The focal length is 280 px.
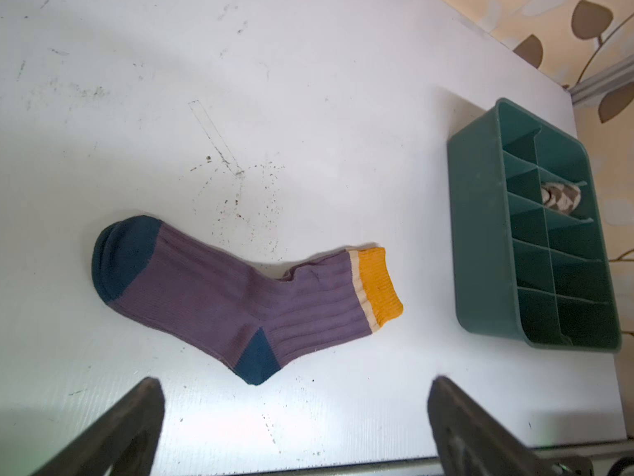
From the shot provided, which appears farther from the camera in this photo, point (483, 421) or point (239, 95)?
point (239, 95)

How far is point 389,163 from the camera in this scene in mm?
395

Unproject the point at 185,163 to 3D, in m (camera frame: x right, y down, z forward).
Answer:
(-0.132, -0.070, 0.266)

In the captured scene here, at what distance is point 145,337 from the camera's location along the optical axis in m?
0.225

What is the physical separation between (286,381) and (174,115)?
27.5cm

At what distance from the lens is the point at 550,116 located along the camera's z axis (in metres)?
0.656

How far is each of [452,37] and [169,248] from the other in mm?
605

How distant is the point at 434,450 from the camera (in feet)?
1.120

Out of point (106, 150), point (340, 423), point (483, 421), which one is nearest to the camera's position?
point (483, 421)

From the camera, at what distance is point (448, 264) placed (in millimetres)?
412

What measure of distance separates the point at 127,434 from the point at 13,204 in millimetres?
237

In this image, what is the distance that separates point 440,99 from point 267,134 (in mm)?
330

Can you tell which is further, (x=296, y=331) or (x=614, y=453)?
(x=614, y=453)

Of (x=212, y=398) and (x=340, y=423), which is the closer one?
(x=212, y=398)

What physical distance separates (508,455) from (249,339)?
0.719ft

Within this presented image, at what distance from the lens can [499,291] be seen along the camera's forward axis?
0.348 meters

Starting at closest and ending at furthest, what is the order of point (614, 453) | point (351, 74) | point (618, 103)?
point (351, 74)
point (614, 453)
point (618, 103)

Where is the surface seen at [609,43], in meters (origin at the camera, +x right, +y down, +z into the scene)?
(0.632, -0.394, 0.644)

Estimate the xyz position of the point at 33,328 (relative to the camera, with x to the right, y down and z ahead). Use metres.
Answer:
(-0.214, 0.064, 0.192)

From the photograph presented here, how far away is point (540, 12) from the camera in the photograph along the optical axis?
58.9 centimetres

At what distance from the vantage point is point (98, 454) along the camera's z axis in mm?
61

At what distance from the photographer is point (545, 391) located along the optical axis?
0.459m

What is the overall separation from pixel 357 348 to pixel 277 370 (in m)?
0.102
